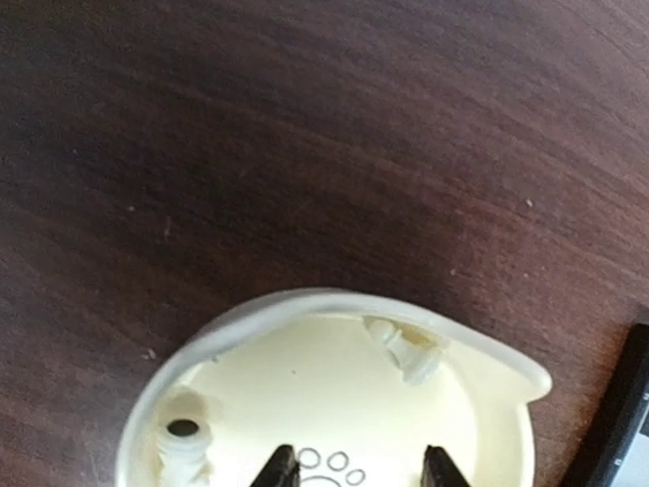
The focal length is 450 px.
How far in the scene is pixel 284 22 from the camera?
0.156 meters

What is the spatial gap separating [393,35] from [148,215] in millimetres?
113

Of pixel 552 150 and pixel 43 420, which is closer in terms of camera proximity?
pixel 43 420

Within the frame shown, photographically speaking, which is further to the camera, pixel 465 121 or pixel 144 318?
pixel 465 121

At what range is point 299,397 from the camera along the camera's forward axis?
141 mm

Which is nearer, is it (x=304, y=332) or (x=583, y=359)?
(x=304, y=332)

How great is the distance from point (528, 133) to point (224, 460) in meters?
0.169

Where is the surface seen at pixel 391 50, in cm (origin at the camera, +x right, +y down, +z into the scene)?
(2.5, -7.4, 16.2)

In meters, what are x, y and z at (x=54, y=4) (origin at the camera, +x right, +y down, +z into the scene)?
(-0.109, -0.093, 0.142)

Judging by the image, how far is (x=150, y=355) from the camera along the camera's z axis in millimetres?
144

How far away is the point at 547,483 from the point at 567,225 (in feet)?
0.379

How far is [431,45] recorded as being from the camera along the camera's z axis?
0.165 meters

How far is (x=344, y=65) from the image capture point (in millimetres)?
159

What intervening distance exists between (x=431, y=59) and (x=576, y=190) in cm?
8.3

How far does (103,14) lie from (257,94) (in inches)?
2.83

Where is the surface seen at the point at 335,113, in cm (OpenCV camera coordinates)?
(0.4, -4.6, 15.8)

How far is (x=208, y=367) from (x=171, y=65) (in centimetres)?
10.5

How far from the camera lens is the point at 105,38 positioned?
14.5cm

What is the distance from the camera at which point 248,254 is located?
0.151m

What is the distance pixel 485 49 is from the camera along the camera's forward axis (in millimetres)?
169

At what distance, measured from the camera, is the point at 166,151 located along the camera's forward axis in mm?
148
